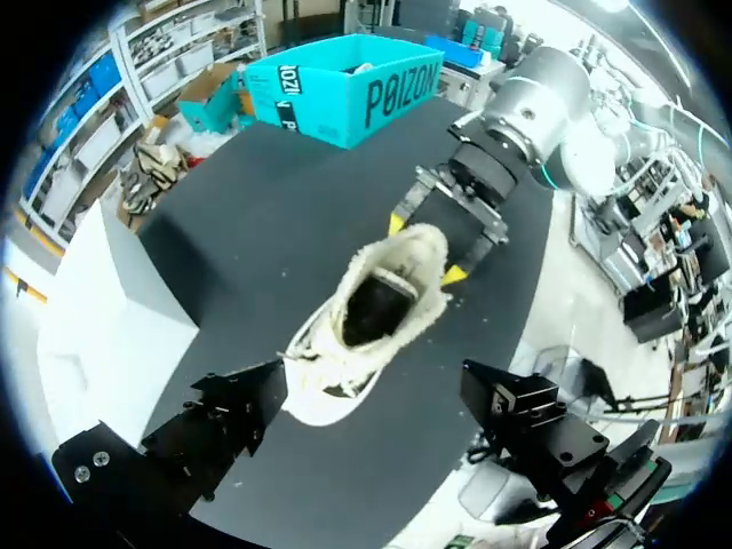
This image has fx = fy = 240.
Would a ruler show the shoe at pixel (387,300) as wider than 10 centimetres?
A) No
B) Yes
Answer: A) No
